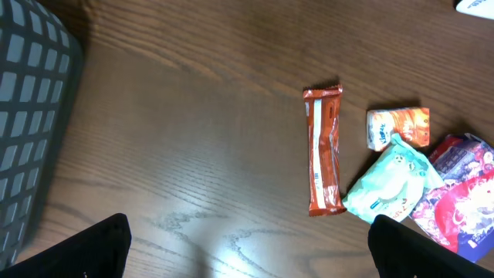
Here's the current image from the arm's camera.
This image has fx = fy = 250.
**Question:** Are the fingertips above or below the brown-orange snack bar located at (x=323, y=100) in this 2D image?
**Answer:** The fingertips appear below the brown-orange snack bar located at (x=323, y=100) in the 2D image.

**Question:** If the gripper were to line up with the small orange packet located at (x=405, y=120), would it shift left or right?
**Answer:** Right.

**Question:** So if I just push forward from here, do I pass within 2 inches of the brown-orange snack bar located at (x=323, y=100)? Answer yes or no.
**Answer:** No.

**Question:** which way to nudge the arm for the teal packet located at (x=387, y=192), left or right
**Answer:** Right.

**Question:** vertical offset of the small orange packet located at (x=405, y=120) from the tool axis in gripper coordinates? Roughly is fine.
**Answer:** Shift 2 inches down.

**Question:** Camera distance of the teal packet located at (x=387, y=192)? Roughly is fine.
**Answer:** 13 inches.

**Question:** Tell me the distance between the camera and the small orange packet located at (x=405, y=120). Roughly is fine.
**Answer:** 13 inches.

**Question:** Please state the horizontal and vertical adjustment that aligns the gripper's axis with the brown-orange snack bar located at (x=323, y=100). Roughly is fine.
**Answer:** Right: 4 inches, down: 1 inch.

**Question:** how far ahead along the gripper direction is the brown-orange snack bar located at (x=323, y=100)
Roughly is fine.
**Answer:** 10 inches.

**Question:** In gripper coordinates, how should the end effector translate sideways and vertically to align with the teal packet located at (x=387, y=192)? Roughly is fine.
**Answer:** The gripper should go 7 inches right and 5 inches down.

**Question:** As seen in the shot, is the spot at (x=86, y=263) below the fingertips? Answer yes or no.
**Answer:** Yes.

